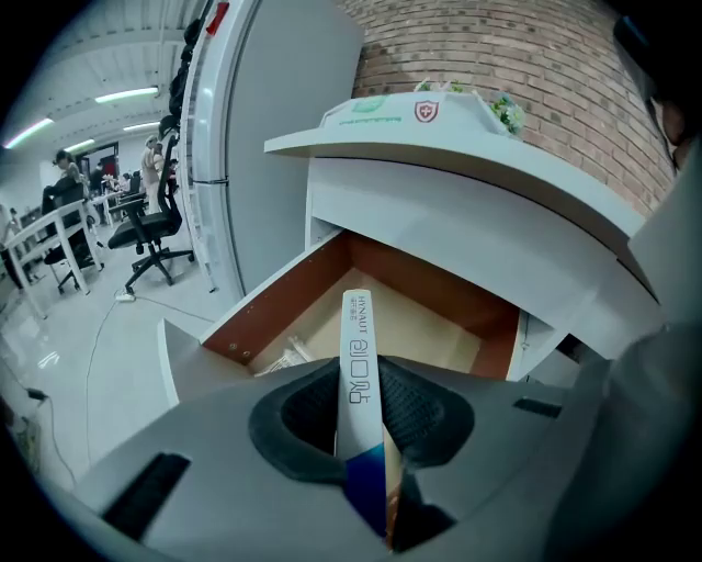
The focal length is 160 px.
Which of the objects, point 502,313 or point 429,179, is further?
point 502,313

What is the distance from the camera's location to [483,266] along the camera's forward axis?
0.12 metres

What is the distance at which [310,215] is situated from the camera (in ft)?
0.74

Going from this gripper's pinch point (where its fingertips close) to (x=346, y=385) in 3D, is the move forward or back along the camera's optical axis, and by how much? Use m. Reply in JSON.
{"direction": "back", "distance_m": 0.020}

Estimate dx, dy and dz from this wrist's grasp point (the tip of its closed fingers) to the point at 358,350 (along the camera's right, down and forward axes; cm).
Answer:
(-0.4, -0.9, -1.2)

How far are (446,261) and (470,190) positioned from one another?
0.06m

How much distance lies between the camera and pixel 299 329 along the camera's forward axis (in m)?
0.27

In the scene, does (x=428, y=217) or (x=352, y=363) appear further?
(x=428, y=217)

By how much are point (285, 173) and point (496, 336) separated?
0.70 m

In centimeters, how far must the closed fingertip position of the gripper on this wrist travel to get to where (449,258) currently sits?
10.9

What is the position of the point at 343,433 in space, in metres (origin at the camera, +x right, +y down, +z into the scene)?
(-0.005, 0.086, 0.073)

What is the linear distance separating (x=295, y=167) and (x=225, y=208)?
282 millimetres

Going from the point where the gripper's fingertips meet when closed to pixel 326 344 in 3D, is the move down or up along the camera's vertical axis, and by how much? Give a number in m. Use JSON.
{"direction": "down", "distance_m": 0.051}

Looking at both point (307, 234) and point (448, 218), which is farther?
point (307, 234)

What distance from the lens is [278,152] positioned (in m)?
0.15

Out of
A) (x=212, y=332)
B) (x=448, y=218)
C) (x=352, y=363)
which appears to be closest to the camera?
(x=352, y=363)

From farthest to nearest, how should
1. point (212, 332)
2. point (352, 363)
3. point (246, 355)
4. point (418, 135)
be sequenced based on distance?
point (246, 355) → point (212, 332) → point (352, 363) → point (418, 135)

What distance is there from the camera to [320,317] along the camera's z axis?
282 mm

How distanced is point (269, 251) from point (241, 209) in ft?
0.63

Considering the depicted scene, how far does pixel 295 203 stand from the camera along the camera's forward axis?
59.2 cm

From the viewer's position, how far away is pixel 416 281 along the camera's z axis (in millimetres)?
258

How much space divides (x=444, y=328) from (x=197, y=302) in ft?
4.11

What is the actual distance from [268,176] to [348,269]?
0.43m

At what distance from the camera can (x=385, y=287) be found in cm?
31.1

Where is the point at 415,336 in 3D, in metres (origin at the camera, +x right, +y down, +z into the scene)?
(0.102, 0.093, 0.250)

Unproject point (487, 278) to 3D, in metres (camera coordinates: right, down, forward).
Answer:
(0.115, -0.001, 0.117)

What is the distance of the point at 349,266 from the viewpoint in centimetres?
33.8
